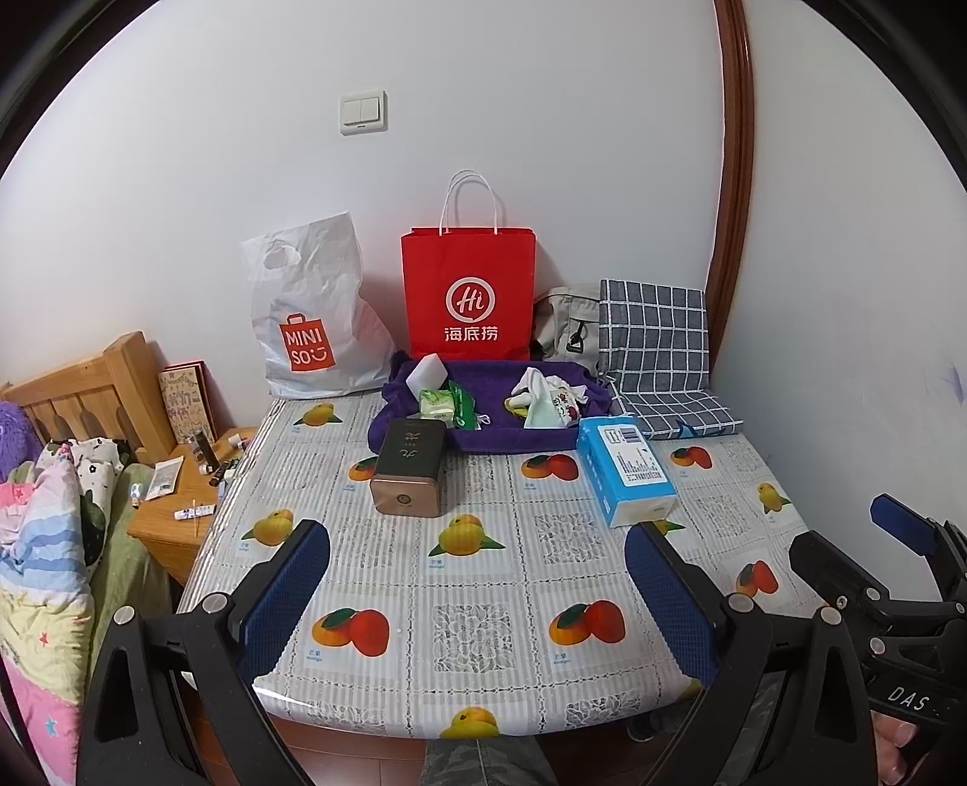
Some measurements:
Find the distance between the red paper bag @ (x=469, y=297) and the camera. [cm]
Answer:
62.2 centimetres
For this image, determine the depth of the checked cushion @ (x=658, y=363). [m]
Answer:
0.654 metres
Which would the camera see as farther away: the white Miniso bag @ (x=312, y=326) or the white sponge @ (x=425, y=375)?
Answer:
The white sponge
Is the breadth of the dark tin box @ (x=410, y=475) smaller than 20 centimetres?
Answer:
Yes
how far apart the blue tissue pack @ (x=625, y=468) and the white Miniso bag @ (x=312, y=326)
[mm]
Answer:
502 millimetres
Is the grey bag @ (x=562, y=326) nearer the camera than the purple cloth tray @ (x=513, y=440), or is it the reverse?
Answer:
The purple cloth tray
